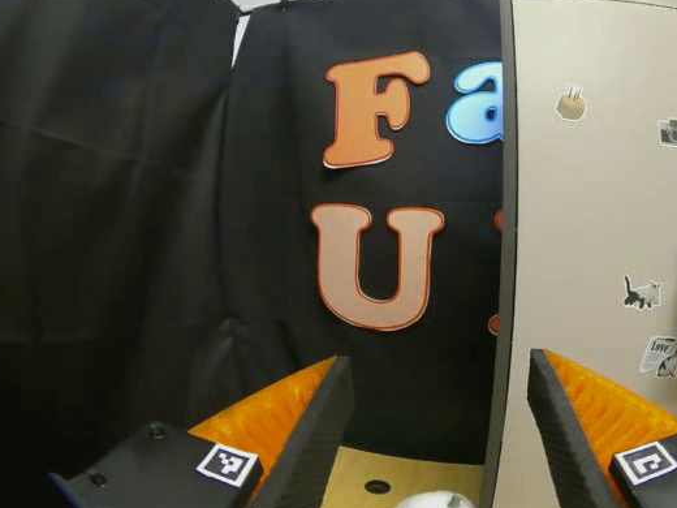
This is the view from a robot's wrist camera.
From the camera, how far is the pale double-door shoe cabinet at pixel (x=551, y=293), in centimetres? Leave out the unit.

40.9

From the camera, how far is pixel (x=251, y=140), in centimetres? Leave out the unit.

129.6

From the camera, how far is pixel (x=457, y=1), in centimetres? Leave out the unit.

94.5

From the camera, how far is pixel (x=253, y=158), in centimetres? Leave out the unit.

129.3

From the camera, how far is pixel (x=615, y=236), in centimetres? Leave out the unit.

37.4

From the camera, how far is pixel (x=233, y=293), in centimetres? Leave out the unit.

135.9

